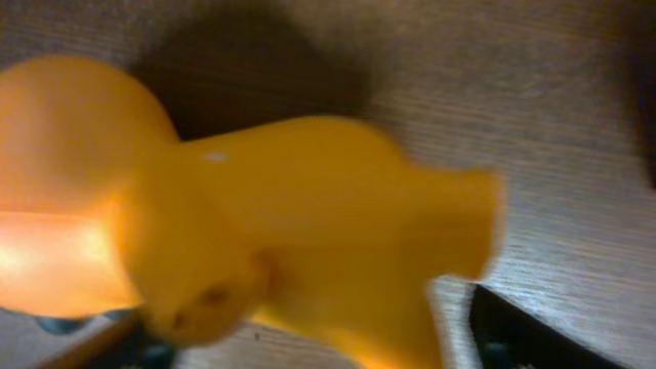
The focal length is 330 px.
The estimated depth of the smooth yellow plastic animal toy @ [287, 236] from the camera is 76 millimetres.
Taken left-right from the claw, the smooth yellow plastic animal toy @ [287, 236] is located 8 millimetres to the left.
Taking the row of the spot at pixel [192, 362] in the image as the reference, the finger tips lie above it.
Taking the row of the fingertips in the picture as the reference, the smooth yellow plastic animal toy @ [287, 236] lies above it.
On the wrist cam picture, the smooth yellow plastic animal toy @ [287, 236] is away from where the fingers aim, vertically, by 28 millimetres up.
